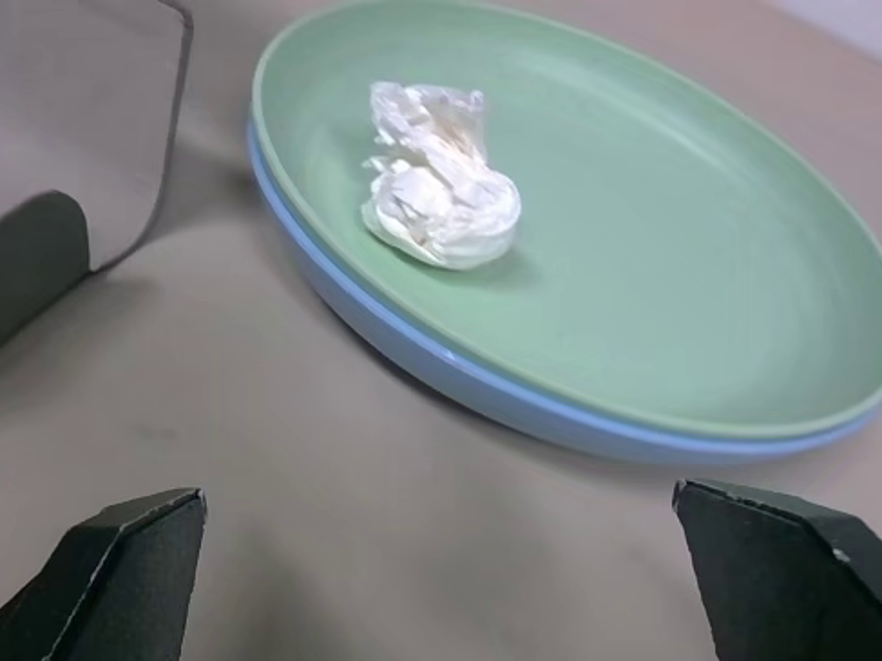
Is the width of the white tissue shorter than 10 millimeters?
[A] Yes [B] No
[B]
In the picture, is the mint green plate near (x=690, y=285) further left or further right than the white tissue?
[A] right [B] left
[A]
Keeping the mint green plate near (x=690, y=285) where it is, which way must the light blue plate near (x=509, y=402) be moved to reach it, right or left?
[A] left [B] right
[B]
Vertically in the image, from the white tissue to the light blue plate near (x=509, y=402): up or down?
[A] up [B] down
[B]
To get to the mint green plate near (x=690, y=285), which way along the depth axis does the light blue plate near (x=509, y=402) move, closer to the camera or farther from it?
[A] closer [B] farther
[B]
